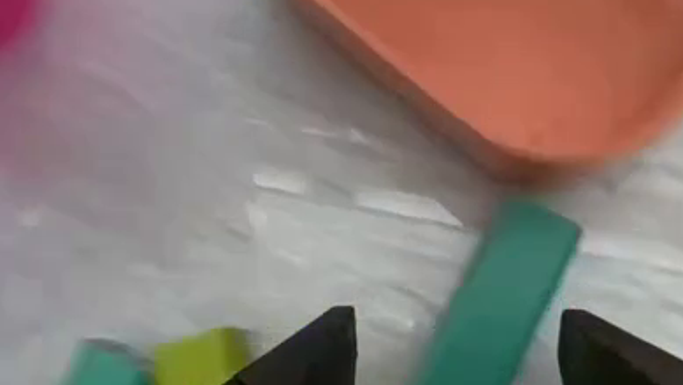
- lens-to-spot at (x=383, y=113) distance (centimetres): 18.8
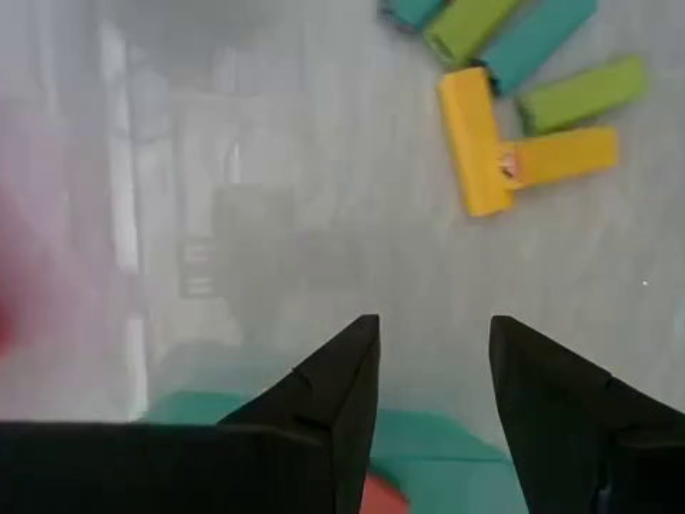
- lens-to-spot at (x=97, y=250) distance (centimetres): 22.5
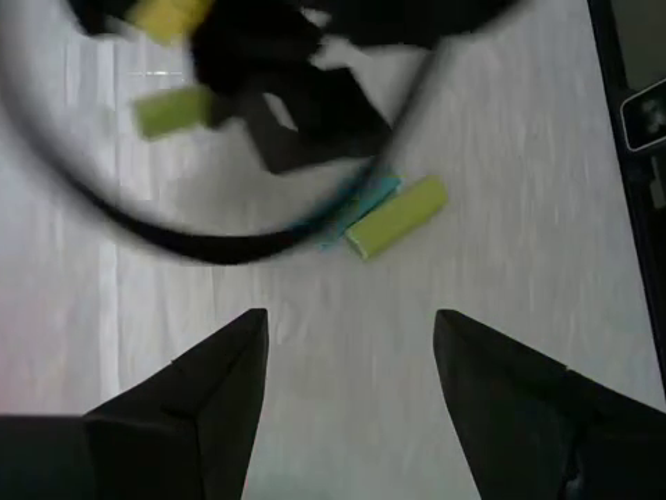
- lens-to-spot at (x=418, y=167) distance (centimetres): 34.0
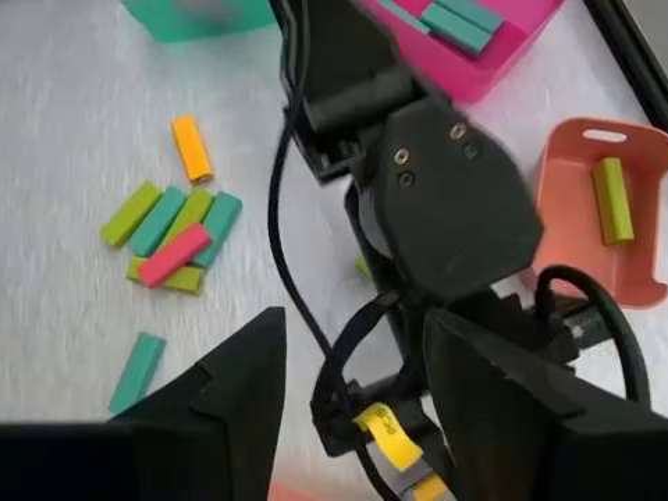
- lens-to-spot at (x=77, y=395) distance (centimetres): 42.8
